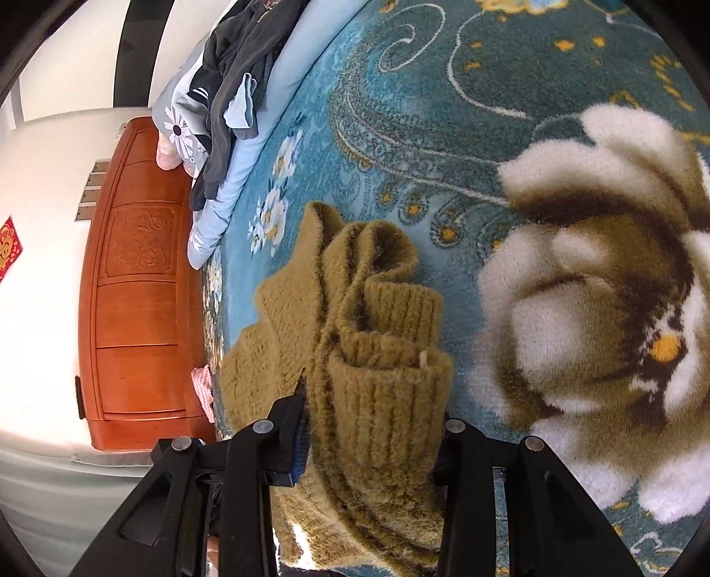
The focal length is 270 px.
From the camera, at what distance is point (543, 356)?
81 millimetres

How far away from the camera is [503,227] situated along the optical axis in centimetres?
9.5

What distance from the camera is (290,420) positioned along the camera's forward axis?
8.2cm

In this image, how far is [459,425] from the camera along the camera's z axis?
7.8 cm

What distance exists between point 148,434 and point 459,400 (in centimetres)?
116.3

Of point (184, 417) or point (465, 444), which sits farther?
point (184, 417)

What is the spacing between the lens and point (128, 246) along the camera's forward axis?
850 millimetres

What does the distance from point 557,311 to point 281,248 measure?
0.939ft

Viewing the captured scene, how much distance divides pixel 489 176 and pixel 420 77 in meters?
0.093

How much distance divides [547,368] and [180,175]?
1.485 m

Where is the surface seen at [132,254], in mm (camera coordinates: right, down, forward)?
(-936, -213, 856)

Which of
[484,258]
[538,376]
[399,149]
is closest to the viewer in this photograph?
[538,376]

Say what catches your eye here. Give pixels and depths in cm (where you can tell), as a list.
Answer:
- wooden headboard [137,284]: 85.1 cm
- blanket [443,111]: 11.4 cm
- sweater [284,328]

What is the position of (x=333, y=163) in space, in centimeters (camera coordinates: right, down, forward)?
(-1.8, -12.0, 20.7)

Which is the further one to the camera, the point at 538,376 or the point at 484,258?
the point at 484,258

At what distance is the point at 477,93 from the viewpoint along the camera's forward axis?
0.095m

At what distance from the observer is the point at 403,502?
2.74 inches

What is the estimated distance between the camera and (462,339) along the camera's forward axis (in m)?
0.113
